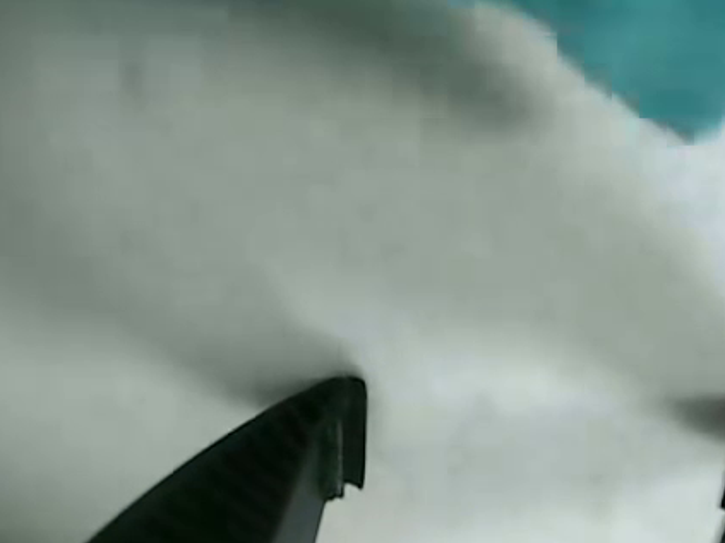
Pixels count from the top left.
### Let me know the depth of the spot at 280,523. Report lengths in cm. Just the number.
9.5

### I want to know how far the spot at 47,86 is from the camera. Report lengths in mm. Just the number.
100

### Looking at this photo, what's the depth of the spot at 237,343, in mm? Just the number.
114

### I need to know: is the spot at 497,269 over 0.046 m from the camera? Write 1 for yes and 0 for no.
1

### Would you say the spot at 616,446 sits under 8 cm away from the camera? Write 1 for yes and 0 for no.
0

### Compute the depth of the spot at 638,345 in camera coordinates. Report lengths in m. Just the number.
0.106

